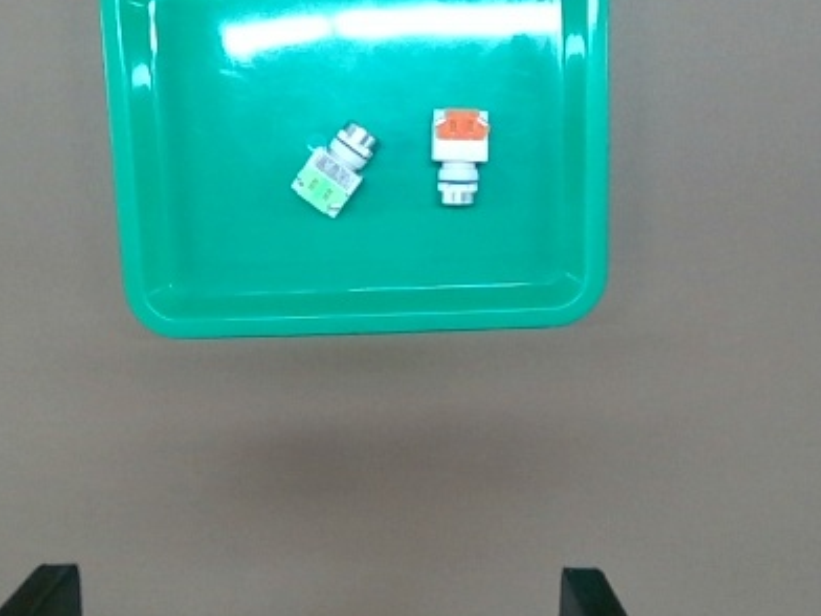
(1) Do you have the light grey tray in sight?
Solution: no
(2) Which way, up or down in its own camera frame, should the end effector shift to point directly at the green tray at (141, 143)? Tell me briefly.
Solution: In the picture, up.
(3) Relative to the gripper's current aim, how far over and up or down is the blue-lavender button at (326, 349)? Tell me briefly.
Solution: No blue-lavender button in view, so I can't say.
